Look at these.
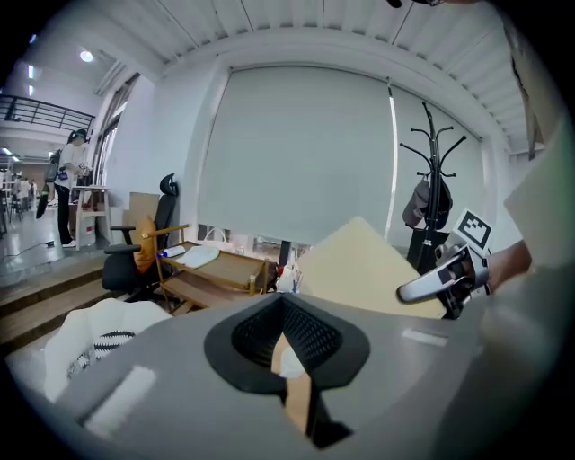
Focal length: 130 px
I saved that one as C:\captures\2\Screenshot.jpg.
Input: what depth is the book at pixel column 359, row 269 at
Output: 0.196 metres.
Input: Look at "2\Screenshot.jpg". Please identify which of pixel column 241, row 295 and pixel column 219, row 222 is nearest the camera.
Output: Pixel column 241, row 295.
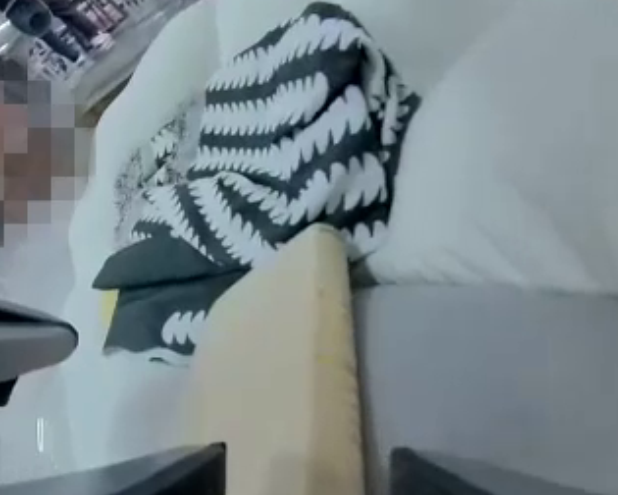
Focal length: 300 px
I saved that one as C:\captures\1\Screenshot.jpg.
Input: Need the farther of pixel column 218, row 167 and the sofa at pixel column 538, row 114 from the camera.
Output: Pixel column 218, row 167.
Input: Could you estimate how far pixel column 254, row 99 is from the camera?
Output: 0.391 metres.
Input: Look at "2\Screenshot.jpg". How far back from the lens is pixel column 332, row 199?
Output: 1.031 metres.
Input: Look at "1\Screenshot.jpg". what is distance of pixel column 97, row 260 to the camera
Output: 0.507 metres.
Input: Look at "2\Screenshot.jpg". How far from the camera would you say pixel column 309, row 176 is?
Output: 1.035 metres.
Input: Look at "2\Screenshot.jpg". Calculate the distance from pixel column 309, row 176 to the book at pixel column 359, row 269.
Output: 0.966 metres.
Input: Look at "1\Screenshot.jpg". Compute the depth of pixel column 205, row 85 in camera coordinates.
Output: 0.455 metres.
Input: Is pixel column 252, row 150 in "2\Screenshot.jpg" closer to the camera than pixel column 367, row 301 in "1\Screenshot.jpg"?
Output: No.
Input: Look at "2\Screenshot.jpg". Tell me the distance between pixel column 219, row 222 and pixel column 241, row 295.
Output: 0.704 metres.
